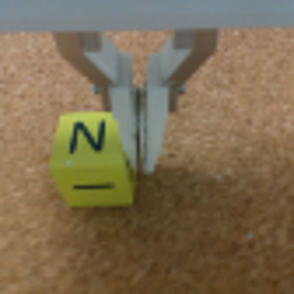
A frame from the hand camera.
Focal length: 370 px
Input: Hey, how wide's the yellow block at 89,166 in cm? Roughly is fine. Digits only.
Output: 3
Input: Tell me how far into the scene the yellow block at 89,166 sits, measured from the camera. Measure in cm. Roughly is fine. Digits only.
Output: 16
